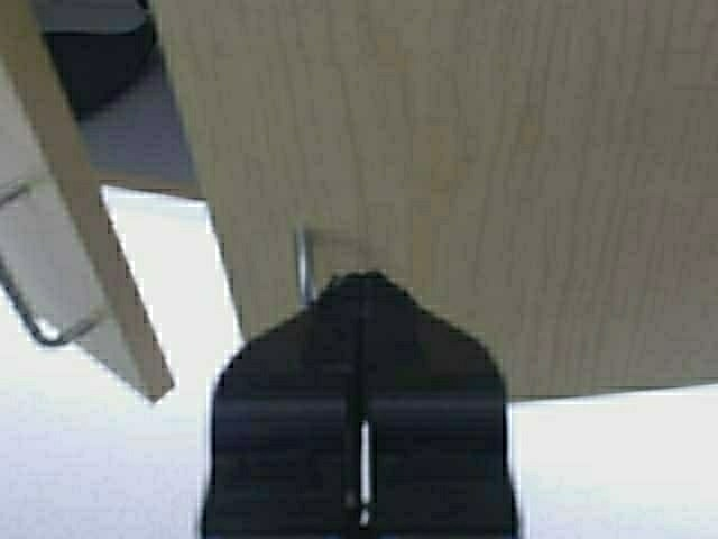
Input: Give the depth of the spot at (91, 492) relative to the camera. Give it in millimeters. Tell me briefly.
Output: 682 millimeters.
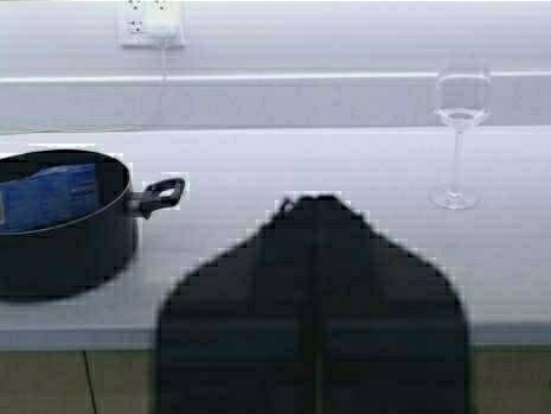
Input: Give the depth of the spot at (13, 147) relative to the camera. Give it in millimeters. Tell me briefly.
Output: 1214 millimeters.
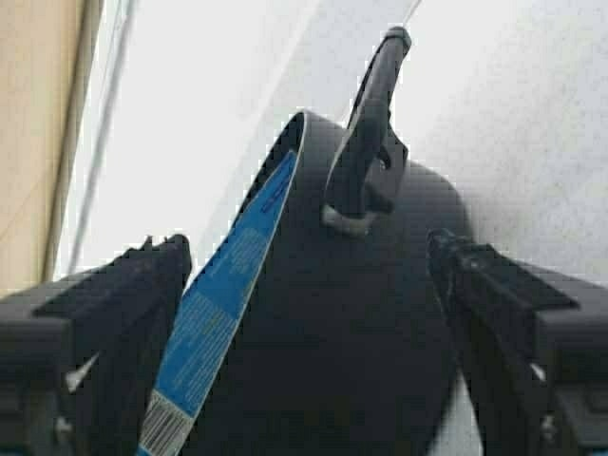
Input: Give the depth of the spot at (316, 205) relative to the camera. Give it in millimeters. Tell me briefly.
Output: 263 millimeters.
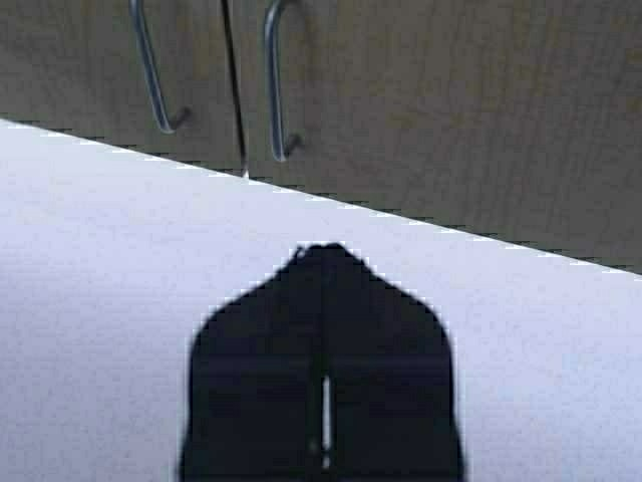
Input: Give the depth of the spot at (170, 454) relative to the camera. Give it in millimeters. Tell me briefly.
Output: 590 millimeters.
